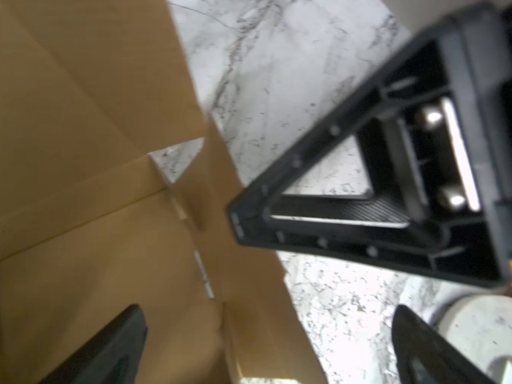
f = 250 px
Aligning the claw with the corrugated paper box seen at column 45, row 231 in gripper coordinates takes 160 mm to the left and 30 mm down.
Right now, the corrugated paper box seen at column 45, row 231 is 185 mm from the gripper tips.
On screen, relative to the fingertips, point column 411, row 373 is lower.
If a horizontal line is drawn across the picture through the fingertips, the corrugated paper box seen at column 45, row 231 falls above it.
